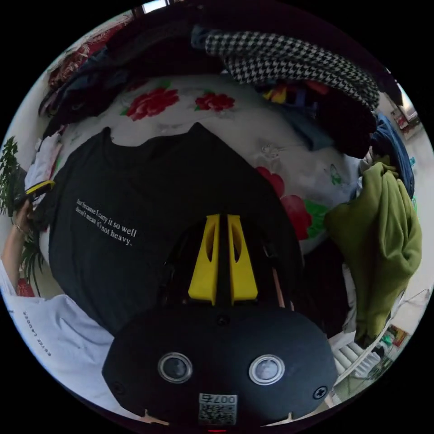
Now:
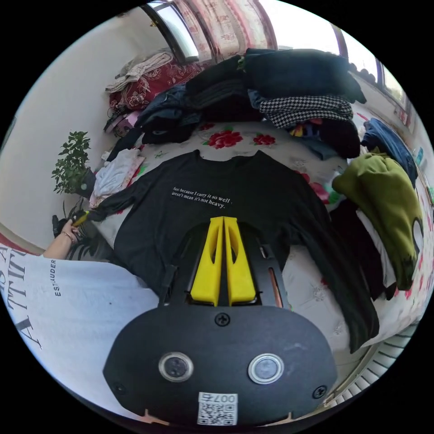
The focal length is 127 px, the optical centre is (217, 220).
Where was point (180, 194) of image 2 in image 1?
[83, 212]
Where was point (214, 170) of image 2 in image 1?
[120, 167]
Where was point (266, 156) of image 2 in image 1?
[208, 133]
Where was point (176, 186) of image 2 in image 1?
[79, 197]
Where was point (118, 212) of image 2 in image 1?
[45, 230]
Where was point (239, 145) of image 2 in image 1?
[169, 112]
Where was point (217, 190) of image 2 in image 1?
[119, 208]
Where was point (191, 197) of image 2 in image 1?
[94, 220]
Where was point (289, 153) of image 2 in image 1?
[254, 130]
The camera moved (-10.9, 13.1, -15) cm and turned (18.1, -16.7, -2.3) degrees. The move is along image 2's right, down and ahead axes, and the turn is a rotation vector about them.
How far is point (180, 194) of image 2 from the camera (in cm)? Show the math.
Same point in image 1: (83, 212)
Lens distortion: too large to triangulate
Depth ≈ 41.0 cm
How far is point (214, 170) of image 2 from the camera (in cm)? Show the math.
Same point in image 1: (120, 167)
Lens distortion: too large to triangulate
Depth ≈ 40.9 cm
